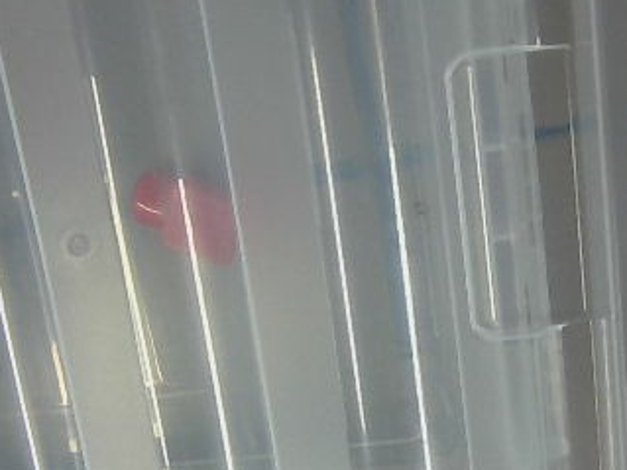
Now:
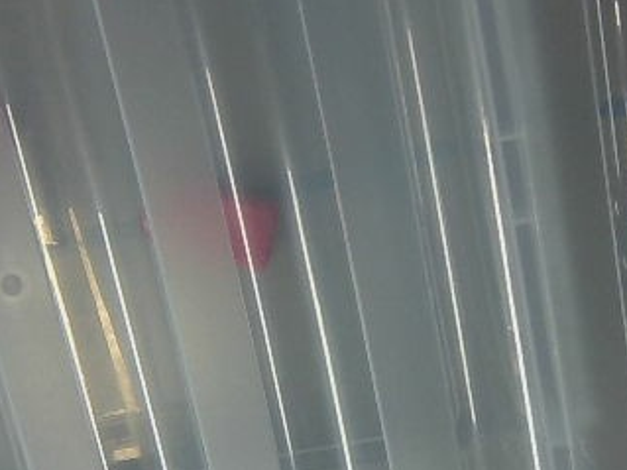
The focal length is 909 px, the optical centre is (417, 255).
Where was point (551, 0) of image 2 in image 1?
[545, 3]
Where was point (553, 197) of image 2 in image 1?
[535, 214]
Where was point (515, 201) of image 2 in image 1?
[495, 215]
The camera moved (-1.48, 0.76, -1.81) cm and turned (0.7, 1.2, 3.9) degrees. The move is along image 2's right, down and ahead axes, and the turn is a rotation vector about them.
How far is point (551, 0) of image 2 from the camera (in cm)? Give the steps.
In image 1: (545, 3)
Lens distortion: small
Corrected for the turn = (545, 3) rotated by (-0.7, -1.2, -3.9) degrees = (508, 8)
Shift in x = 508 - 551 = -43 px
Pixels from centre = 508 - 417 = 91 px
Depth = (focal length * move right - pixels from centre * move ahead) / shift = (909 * (-1.48) - 91 * (-1.81)) / (-43) = (-1345.32 - (-164.71)) / (-43) = -1180.61 / (-43) = 27.5 cm
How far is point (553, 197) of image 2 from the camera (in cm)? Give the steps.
In image 1: (535, 214)
Lens distortion: small
Corrected for the turn = (535, 214) rotated by (-0.7, -1.2, -3.9) degrees = (513, 218)
Shift in x = 513 - 553 = -40 px
Pixels from centre = 513 - 417 = 96 px
Depth = (focal length * move right - pixels from centre * move ahead) / shift = (909 * (-1.48) - 96 * (-1.81)) / (-40) = (-1345.32 - (-173.76)) / (-40) = -1171.56 / (-40) = 29.3 cm
